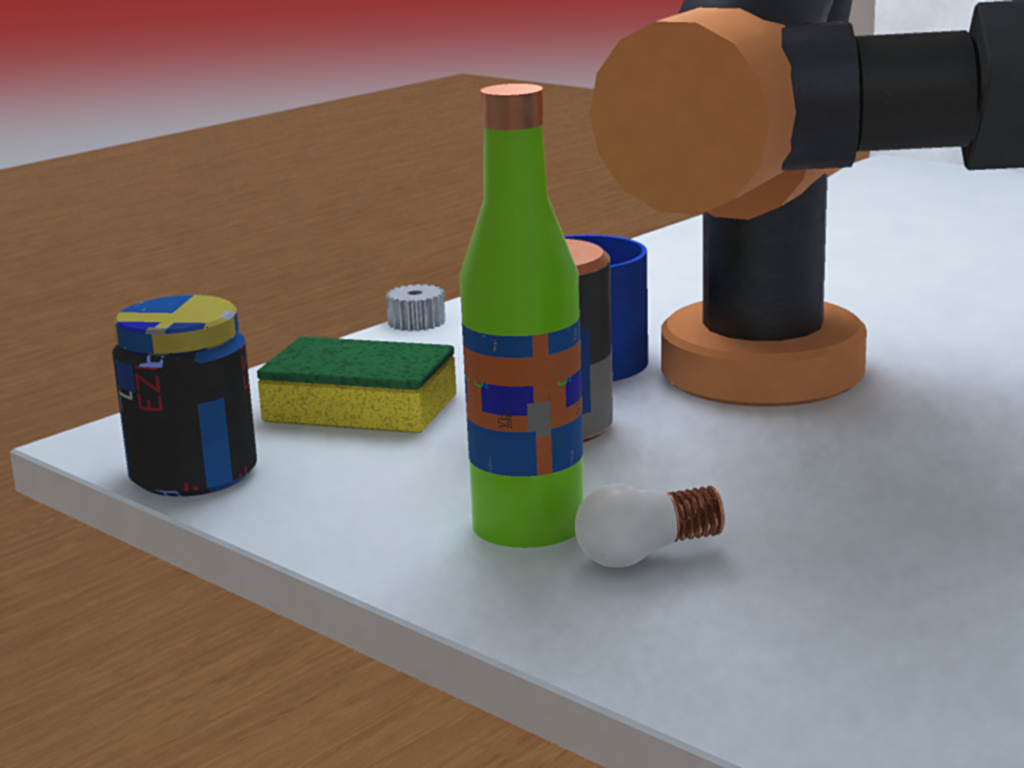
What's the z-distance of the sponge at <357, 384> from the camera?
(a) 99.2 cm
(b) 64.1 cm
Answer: (a)
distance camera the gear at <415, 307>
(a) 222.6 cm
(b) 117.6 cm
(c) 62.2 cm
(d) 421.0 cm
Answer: (b)
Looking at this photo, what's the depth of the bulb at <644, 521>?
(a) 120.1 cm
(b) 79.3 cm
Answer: (b)
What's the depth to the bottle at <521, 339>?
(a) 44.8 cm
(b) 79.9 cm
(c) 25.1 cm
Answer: (b)
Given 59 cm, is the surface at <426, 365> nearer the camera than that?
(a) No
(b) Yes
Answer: (a)
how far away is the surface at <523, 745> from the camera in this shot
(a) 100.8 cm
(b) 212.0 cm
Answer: (b)
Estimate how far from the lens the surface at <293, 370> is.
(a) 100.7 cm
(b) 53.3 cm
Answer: (a)
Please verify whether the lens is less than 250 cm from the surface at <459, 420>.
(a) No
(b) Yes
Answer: (b)
